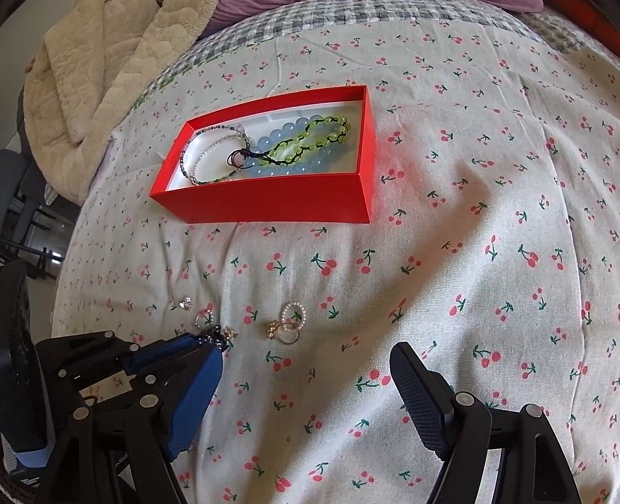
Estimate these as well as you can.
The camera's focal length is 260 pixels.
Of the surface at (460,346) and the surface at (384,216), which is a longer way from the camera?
surface at (384,216)
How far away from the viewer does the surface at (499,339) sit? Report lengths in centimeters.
13
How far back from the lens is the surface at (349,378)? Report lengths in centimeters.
13
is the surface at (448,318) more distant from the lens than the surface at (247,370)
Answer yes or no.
no
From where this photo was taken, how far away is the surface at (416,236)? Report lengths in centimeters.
17
